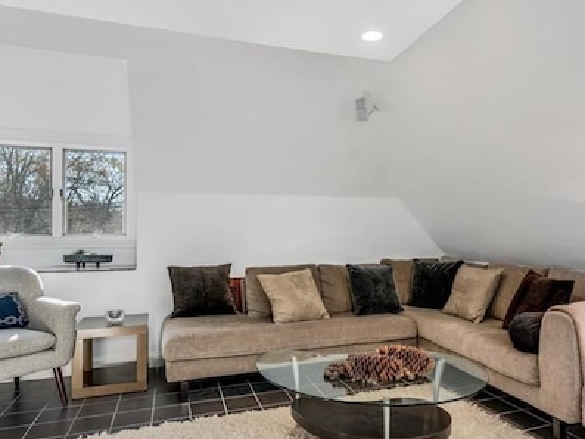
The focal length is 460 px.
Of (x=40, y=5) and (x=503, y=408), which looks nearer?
(x=40, y=5)

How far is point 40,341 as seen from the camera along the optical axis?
3185mm

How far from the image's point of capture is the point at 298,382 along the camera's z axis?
2415 mm

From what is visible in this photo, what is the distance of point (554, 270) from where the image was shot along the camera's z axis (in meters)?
3.46

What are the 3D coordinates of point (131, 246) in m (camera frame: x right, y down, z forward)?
(-1.48, 0.26, 4.50)

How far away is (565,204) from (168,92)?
297 cm

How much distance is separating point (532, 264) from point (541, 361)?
1.77 m

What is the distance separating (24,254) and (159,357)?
4.91 ft

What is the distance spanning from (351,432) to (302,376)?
397mm

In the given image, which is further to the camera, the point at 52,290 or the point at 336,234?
the point at 336,234

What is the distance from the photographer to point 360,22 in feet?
7.63

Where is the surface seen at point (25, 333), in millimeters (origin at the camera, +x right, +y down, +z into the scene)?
(-1735, 754, 3223)

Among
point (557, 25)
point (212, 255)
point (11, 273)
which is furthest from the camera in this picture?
point (212, 255)

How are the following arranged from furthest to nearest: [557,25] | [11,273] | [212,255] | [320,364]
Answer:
[212,255]
[11,273]
[320,364]
[557,25]

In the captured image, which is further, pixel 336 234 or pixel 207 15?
pixel 336 234

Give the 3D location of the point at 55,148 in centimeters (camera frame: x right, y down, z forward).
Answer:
(-212, -64, 442)

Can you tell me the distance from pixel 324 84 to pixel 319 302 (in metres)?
1.76

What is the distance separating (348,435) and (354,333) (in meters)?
1.42

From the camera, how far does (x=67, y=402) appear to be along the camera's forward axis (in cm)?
331

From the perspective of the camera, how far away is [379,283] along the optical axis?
158 inches

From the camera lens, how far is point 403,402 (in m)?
2.08

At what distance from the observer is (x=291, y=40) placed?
2.59 meters

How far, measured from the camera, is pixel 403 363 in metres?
2.39
